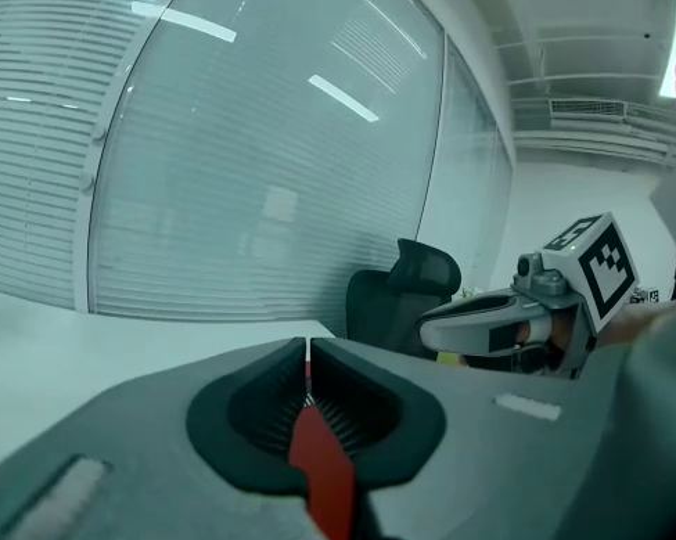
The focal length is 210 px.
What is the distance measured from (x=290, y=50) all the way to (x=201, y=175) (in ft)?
1.328

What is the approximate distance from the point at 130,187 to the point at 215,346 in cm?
38.0

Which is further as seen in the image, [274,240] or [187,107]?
[274,240]

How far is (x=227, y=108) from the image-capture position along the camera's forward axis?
0.333m

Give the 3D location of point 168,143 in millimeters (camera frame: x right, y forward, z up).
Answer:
(-339, 288, 252)

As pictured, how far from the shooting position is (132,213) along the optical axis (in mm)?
290

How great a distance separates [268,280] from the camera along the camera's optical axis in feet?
1.793

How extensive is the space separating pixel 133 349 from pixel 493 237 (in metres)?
2.597

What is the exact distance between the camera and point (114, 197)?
254mm

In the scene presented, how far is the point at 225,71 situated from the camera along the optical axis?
29.2 centimetres

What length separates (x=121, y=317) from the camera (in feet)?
1.025

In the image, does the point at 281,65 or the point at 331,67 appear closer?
the point at 281,65

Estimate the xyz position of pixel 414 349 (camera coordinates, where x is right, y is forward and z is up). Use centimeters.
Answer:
(29.3, 78.1, -30.3)

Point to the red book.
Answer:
[323,470]

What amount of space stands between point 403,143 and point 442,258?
1.488 feet

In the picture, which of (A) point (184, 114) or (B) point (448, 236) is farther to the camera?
(B) point (448, 236)

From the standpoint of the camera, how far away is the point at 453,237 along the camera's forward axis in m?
1.200

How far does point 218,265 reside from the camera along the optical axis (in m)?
0.448
